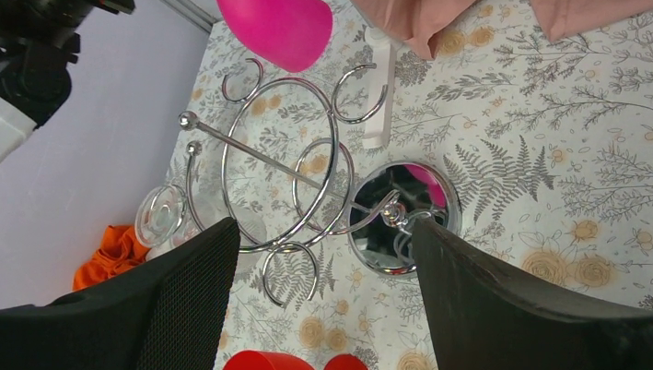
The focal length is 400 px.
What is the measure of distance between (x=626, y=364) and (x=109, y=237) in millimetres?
871

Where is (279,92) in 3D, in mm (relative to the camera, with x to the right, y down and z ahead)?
(-85, -166, 714)

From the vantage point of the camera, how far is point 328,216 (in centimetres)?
56.4

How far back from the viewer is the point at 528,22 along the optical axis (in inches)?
18.74

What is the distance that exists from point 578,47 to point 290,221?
1.406 ft

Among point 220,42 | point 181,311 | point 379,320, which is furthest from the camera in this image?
point 220,42

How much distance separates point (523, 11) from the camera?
485mm

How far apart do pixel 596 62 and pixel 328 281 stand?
1.323 feet

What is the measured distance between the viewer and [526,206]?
0.42 m

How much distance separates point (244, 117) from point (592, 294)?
602 mm

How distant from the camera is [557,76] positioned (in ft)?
1.44

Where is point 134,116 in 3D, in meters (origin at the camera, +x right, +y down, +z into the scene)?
(-0.409, -0.146, 0.845)

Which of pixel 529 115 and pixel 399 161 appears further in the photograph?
pixel 399 161

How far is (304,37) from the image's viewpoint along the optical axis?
1.229ft

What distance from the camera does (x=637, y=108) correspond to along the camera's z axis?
38.4 centimetres

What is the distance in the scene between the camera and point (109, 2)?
0.37m

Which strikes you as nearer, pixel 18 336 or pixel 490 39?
pixel 18 336

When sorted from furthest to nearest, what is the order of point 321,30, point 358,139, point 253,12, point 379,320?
point 358,139 → point 379,320 → point 321,30 → point 253,12

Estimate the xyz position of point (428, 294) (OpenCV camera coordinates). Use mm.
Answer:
(33, 35, 128)

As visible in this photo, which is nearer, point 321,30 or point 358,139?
point 321,30

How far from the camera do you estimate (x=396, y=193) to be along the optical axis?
0.49 m

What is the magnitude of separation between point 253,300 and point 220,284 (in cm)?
50.1

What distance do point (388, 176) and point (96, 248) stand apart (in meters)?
0.63
